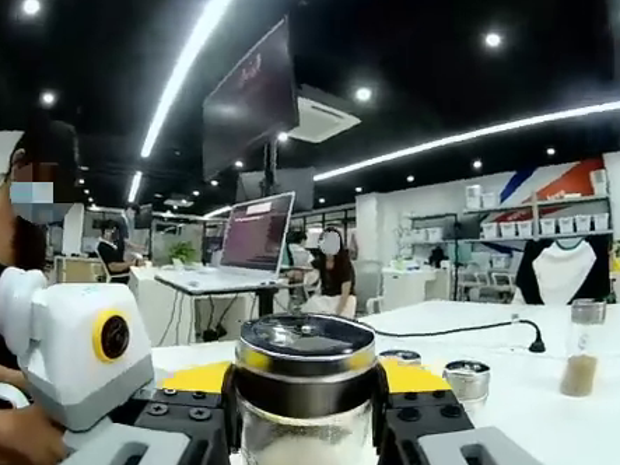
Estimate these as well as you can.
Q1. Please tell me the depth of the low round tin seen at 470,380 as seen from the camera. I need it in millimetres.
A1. 188 mm.

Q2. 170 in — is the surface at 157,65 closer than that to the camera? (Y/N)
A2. Y.

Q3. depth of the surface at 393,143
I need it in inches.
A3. 174.3 in.

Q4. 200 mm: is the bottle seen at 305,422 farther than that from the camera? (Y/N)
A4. N.

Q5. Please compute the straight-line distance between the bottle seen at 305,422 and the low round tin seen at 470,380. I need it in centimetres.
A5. 17.8 cm.

